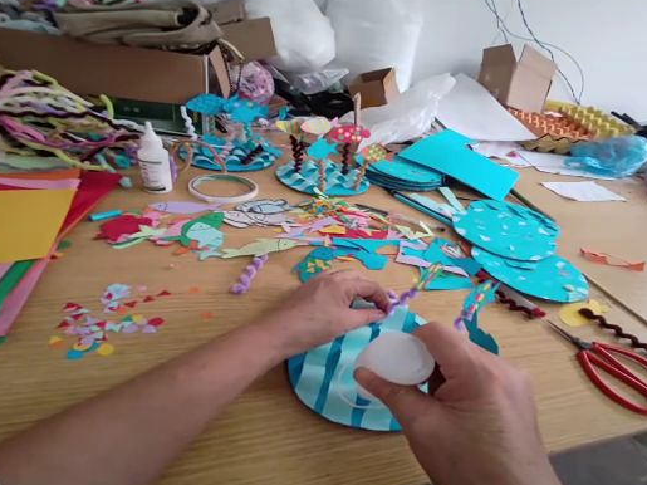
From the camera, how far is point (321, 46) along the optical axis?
2.922ft

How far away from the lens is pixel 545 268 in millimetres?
473

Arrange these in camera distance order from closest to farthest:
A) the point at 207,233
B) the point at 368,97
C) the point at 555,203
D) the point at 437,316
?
the point at 437,316 → the point at 207,233 → the point at 555,203 → the point at 368,97

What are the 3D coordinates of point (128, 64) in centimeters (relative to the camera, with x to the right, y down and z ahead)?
(-27.3, -33.6, 56.1)

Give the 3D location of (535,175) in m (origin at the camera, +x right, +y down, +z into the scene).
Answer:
(0.461, -0.192, 0.802)

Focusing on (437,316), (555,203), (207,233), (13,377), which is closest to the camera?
(13,377)

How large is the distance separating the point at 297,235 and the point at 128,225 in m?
0.185

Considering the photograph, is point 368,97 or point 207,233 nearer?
point 207,233

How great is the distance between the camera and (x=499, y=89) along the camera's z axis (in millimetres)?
1082

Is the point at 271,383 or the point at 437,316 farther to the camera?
the point at 437,316

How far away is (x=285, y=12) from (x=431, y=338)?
0.985 m

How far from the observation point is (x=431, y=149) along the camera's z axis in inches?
29.05

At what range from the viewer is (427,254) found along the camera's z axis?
18.80 inches

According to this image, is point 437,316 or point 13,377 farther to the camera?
point 437,316

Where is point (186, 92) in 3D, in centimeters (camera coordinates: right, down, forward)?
(-20.5, -30.2, 59.8)

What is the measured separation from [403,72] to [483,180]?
1.954 ft

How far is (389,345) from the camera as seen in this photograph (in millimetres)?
215

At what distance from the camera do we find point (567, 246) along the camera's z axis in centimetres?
54.6

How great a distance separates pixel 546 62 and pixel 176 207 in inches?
50.68

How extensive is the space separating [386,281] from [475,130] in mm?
810

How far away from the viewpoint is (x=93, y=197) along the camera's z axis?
477 mm

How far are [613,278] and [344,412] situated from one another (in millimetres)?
431

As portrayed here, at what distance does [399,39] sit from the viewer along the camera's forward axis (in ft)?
3.153
